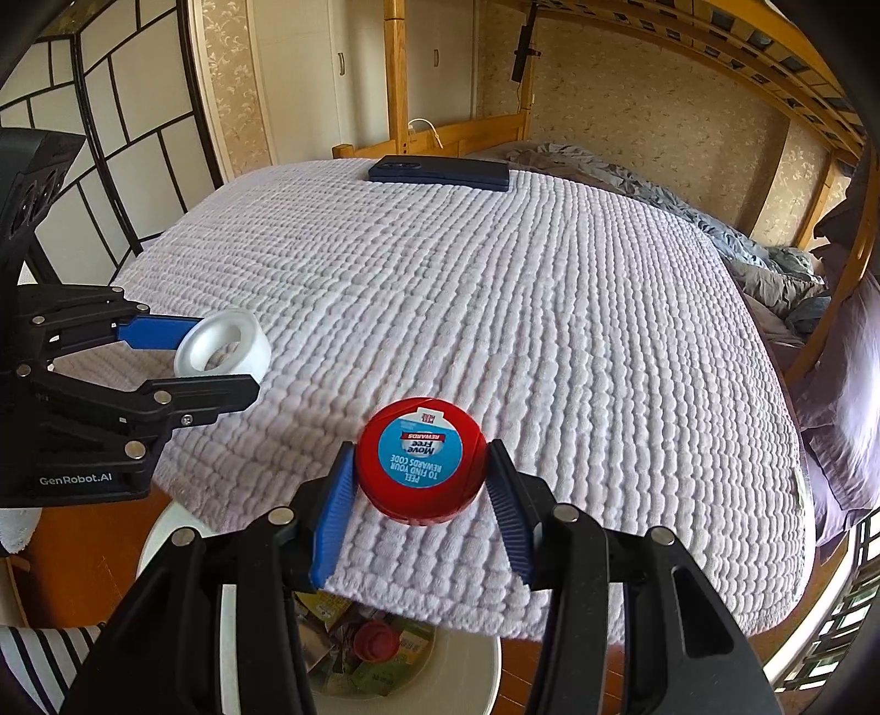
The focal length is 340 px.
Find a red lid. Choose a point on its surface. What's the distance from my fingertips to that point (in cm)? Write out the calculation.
Where the fingertips would meet: pixel (425, 464), depth ≈ 12.9 cm
Red lid: pixel (419, 452), depth ≈ 11.3 cm
Forward = object depth - fingertip depth = 11.3 - 12.9 = -1.6 cm
Right of the fingertips ≈ -0.2 cm
Down from the fingertips ≈ -0.9 cm
Total distance = √(forward² + right² + down²) = √((-1.6)² + (-0.2)² + (-0.9)²) = 1.8 cm
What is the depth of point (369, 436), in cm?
11.7
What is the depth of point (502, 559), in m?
0.122
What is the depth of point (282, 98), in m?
1.036
